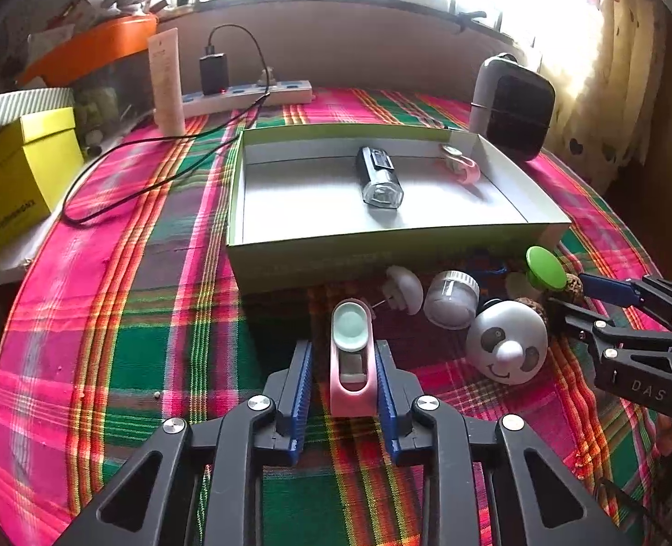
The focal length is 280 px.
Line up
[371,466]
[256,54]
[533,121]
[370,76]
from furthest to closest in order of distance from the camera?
[370,76] > [256,54] > [533,121] > [371,466]

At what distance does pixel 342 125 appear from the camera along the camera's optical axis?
0.733 ft

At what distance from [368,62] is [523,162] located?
38.6cm

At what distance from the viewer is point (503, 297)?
15.5cm

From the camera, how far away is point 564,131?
20.97 inches

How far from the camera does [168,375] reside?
11.3 cm

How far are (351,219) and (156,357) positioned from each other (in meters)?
0.147

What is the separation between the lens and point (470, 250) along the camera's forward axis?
0.156m

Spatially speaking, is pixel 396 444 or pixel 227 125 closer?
pixel 396 444

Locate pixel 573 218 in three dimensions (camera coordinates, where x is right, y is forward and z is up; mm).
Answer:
(273, 236, 64)

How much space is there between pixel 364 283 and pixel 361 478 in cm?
9.9

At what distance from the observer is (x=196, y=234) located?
176mm

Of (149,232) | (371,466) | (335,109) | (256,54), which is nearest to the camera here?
(371,466)

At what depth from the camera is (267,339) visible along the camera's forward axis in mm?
131

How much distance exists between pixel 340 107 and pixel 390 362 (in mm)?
387

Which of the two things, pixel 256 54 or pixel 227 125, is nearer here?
pixel 227 125

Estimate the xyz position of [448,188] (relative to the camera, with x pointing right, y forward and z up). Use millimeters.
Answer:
(99, 230, 75)

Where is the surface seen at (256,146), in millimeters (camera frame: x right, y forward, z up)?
(-69, 220, 108)

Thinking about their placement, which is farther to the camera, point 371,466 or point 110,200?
point 110,200

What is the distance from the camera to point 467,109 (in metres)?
0.473

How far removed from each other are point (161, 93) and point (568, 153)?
930 mm

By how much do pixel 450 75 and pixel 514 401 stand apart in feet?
2.240

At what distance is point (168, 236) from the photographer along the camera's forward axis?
173 mm
